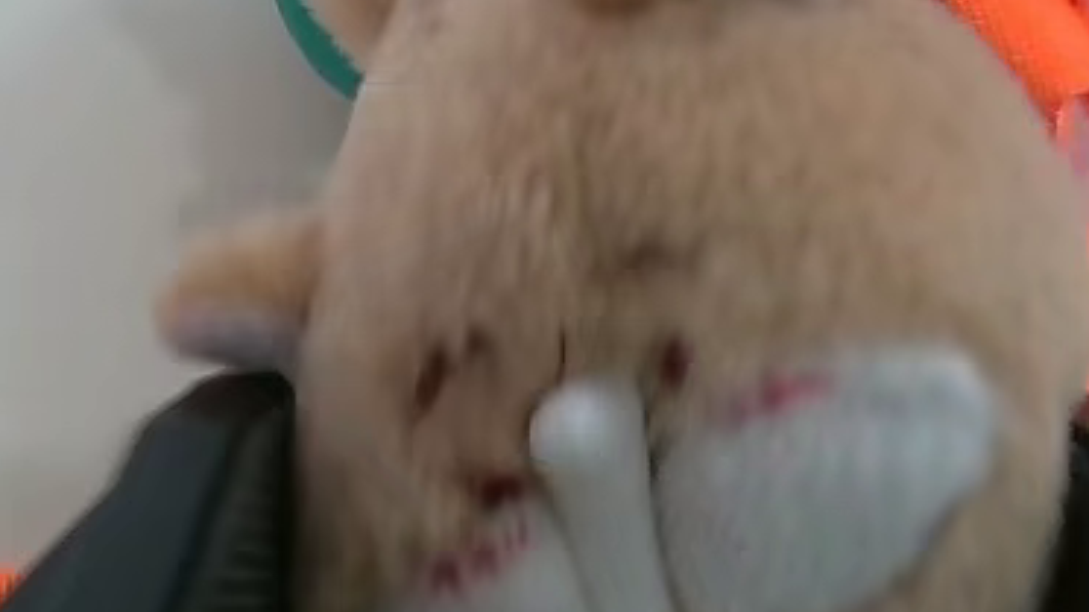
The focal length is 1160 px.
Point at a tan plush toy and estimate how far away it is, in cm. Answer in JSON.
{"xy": [674, 308], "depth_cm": 7.6}
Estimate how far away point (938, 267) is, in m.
0.074
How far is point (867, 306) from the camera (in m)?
0.073
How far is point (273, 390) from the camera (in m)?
0.086
